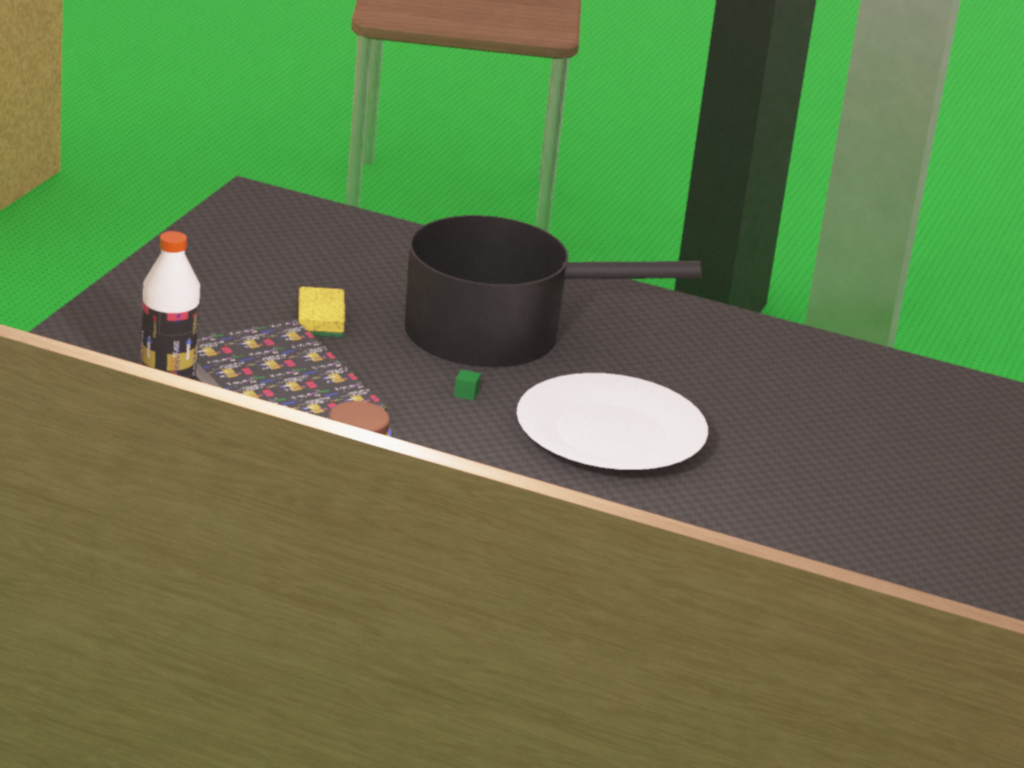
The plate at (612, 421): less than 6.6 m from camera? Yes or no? yes
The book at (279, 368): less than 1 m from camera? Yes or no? no
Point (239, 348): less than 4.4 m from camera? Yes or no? yes
